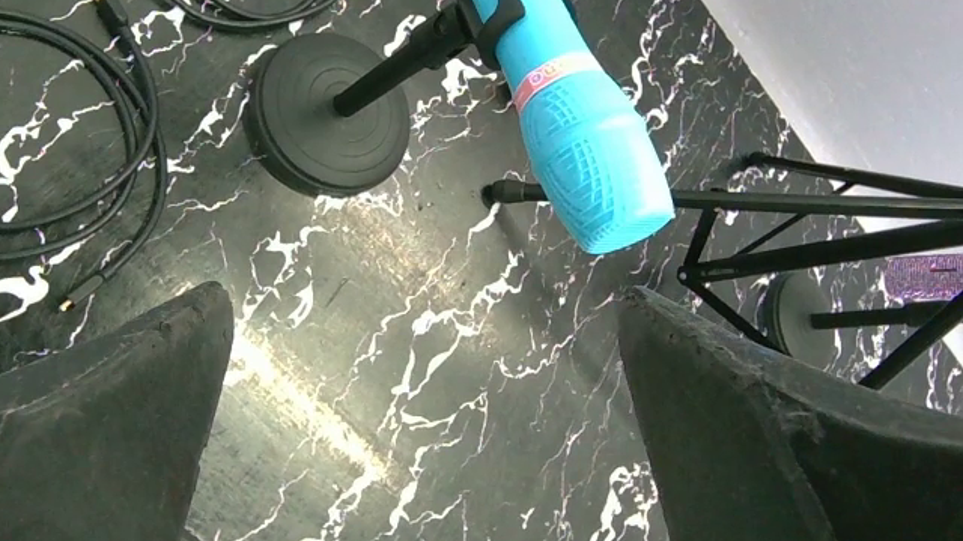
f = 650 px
sideways offset of the blue microphone located at (545, 51) from fingertips (cm; count right as positive): 4.5
the blue microphone located at (545, 51) forward offset from the fingertips along the gripper's axis (cm): 12.7
